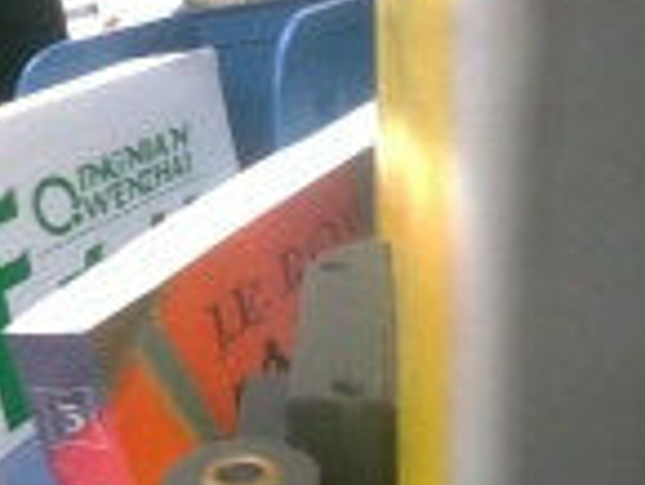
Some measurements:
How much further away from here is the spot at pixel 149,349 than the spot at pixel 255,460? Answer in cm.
6.8 cm.
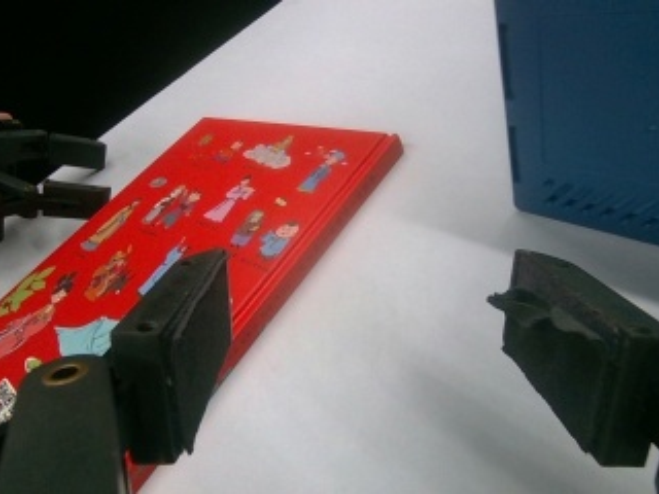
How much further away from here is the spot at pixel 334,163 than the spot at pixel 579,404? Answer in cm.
15.7 cm.
